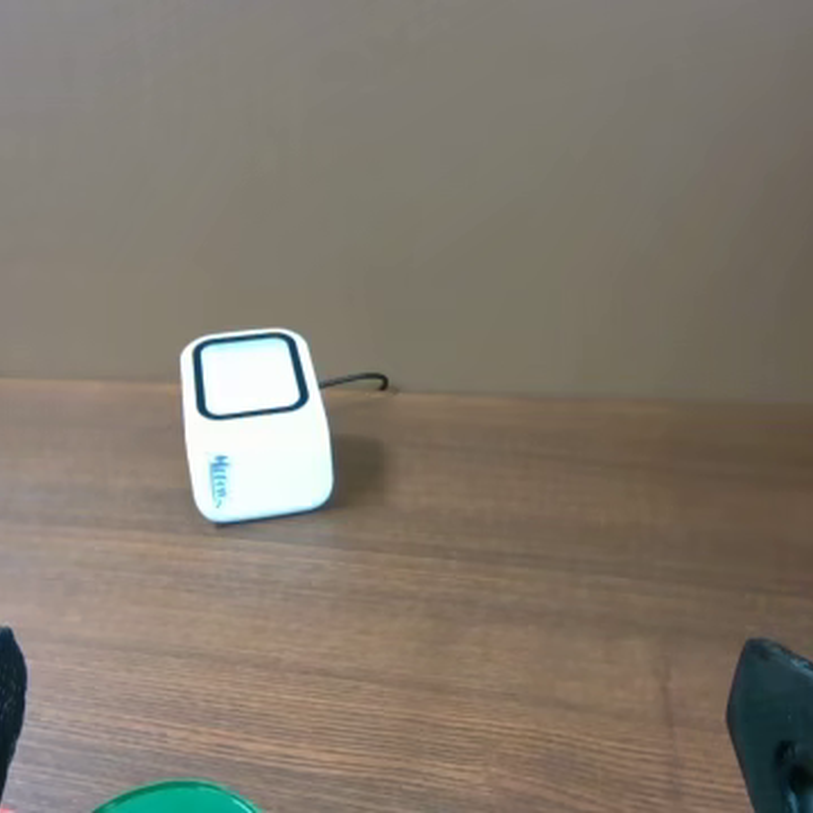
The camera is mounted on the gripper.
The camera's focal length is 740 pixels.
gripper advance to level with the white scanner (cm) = 34.7
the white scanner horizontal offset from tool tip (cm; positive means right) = -7.9
